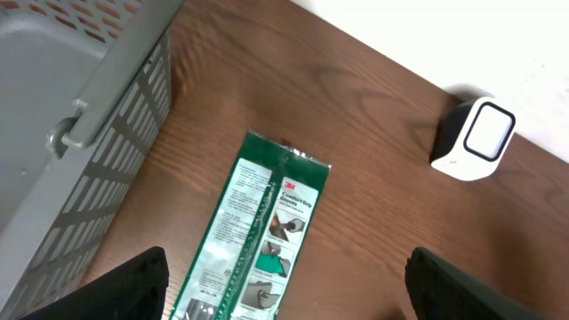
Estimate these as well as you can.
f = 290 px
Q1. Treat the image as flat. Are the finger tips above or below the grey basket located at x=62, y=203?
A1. In the image, the finger tips are below the grey basket located at x=62, y=203.

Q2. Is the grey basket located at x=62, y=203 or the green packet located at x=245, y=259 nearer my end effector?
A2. The grey basket is closer.

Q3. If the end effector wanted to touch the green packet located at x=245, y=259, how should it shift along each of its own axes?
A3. It's 55 mm to the left, 223 mm down and 224 mm forward in the gripper's frame.

